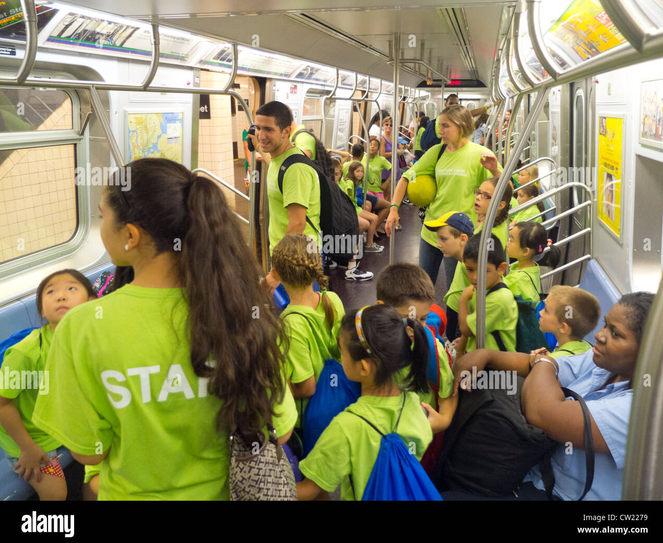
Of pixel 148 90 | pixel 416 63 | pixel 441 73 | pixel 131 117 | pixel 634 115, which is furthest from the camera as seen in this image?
pixel 441 73

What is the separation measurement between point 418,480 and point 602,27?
3.02m

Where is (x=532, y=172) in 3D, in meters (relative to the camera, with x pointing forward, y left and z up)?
(5.98, -2.21, 1.09)

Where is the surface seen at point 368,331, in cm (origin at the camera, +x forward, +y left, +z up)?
(174, -12, -19)

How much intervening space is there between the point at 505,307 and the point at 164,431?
1956 millimetres

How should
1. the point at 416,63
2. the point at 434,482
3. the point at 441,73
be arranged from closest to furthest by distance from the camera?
the point at 434,482 → the point at 416,63 → the point at 441,73

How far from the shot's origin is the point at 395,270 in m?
2.43

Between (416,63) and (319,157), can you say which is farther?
(416,63)

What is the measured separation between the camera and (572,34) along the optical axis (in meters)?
3.92

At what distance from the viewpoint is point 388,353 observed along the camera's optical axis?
1.74m

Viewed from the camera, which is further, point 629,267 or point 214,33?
point 629,267

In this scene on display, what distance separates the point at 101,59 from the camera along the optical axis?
380cm

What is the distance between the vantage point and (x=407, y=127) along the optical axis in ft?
56.0

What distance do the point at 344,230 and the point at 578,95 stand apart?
340cm

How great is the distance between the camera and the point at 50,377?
1144 mm

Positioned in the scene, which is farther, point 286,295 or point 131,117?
point 131,117

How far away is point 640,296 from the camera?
1.81 metres

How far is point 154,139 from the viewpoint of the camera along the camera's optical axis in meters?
4.65

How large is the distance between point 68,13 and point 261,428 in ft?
9.67

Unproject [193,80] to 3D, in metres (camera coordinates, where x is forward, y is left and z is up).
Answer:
(5.06, 1.28, 1.77)

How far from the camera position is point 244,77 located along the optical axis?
6.88 m

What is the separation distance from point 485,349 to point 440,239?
1280 millimetres

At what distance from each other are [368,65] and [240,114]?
435cm
